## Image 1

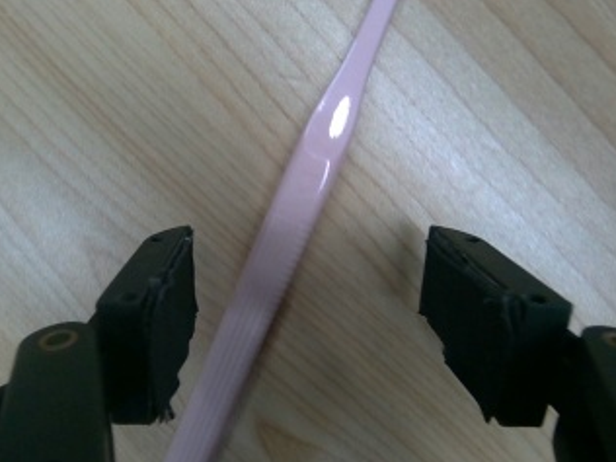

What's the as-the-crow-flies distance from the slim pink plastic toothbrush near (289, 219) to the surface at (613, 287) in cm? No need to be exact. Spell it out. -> nine centimetres
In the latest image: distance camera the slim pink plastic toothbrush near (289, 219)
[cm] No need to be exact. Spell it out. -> twelve centimetres
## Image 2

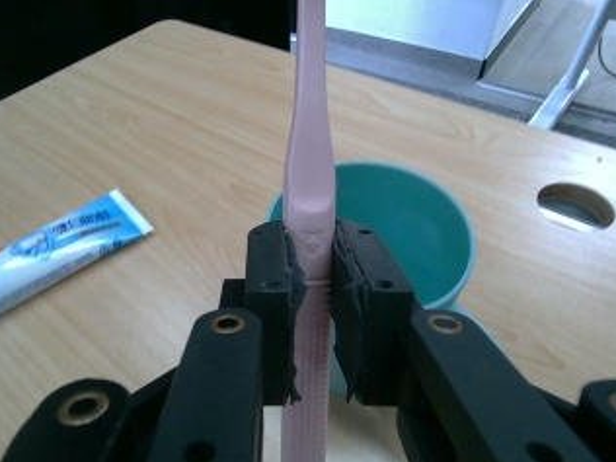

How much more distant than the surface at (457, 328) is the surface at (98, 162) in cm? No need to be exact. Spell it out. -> thirty-one centimetres
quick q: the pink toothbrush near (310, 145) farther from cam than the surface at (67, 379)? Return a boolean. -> false
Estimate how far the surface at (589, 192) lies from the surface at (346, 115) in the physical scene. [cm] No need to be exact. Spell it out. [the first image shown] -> seven centimetres
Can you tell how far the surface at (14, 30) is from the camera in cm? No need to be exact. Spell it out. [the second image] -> ninety-eight centimetres
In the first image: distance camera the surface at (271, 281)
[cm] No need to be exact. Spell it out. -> twelve centimetres
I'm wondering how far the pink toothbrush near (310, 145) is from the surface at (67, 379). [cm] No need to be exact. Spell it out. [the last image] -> twenty-four centimetres
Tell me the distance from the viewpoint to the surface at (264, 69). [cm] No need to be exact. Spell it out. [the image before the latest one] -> eleven centimetres
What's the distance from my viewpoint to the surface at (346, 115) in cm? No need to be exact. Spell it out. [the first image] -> eleven centimetres
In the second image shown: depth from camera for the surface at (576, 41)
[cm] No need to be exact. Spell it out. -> one hundred seventy centimetres
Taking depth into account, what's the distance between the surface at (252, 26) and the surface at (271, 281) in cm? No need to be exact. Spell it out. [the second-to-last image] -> seven centimetres
